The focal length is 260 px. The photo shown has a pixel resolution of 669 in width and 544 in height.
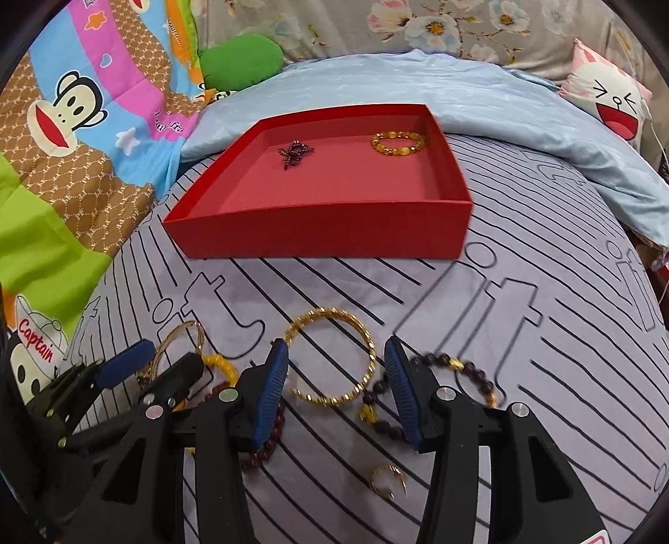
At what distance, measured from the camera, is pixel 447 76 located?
477 millimetres

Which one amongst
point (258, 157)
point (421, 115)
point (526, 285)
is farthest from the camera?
point (258, 157)

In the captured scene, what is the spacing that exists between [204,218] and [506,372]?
228mm

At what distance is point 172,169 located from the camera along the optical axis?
371mm

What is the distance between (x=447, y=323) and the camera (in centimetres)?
14.7

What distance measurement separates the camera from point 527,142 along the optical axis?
25.8 cm

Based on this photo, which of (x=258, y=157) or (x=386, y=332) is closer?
(x=386, y=332)

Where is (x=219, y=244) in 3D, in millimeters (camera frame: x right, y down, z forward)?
(-96, -31, 197)

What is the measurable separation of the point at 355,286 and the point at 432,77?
62.7cm

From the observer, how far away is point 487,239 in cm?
17.9

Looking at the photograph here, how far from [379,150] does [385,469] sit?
0.314 m

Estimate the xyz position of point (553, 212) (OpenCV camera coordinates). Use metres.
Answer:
(0.218, -0.069, 0.185)

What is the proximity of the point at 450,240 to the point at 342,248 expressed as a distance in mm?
74

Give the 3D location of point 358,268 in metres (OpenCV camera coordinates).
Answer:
(0.016, -0.009, 0.182)

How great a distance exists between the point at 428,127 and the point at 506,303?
23.3 centimetres

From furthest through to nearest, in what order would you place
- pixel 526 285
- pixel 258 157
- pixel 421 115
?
1. pixel 258 157
2. pixel 421 115
3. pixel 526 285

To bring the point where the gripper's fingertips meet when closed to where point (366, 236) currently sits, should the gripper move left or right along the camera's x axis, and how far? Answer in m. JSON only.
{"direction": "right", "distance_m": 0.019}

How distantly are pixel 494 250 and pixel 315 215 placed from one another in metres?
0.136

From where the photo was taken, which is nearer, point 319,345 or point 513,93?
point 319,345

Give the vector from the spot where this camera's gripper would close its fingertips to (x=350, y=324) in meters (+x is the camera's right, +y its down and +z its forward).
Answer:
(0.008, -0.010, 0.029)

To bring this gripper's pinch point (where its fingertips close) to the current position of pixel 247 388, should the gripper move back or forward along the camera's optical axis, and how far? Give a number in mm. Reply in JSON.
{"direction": "back", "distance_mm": 46}

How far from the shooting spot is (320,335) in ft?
0.516

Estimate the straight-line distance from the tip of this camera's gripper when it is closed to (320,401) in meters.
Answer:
0.030

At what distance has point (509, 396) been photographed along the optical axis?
0.111 metres

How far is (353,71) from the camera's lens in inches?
22.62

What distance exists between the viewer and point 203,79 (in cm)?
62.8

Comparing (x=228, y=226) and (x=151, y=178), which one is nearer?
(x=228, y=226)
